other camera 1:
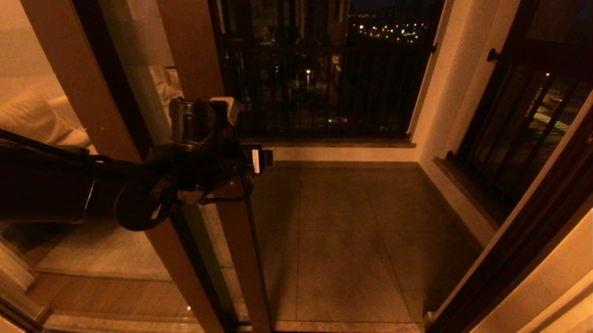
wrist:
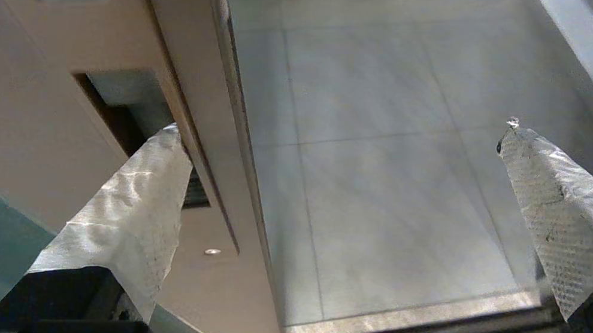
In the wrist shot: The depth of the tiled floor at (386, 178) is 133 cm.
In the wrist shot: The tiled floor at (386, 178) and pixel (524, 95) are 71 cm apart.
